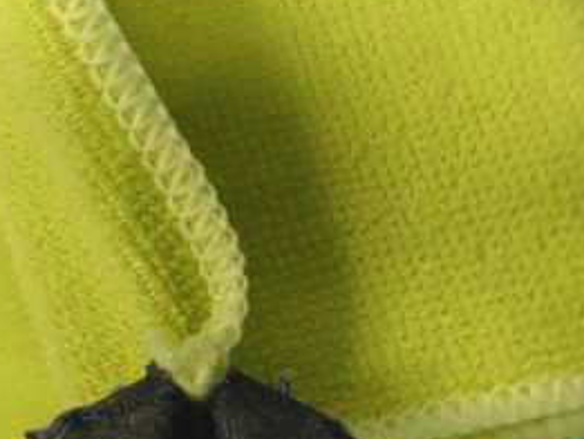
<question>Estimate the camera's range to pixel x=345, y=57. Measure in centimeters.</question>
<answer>It's about 18 centimetres away.</answer>
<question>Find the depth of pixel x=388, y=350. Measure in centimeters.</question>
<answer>Estimated at 17 centimetres.</answer>
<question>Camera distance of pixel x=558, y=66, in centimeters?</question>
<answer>Estimated at 18 centimetres.</answer>
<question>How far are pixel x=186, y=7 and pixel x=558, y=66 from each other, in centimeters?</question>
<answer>Roughly 5 centimetres.</answer>
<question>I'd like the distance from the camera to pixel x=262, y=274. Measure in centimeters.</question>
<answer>Its depth is about 17 centimetres.</answer>
